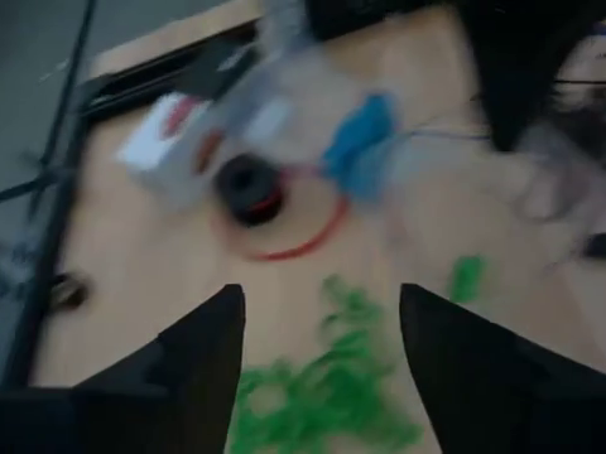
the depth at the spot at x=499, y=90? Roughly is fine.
Approximately 0.19 metres.

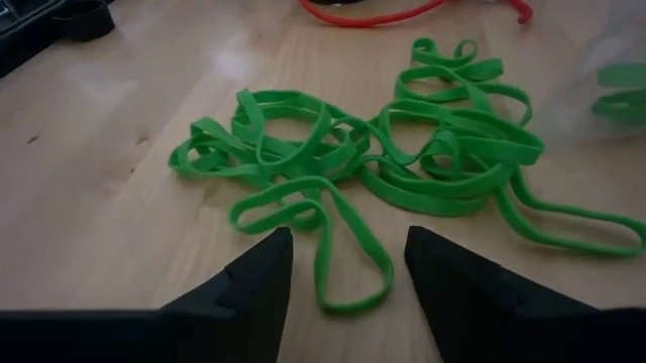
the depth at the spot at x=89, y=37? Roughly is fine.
Approximately 0.27 metres.

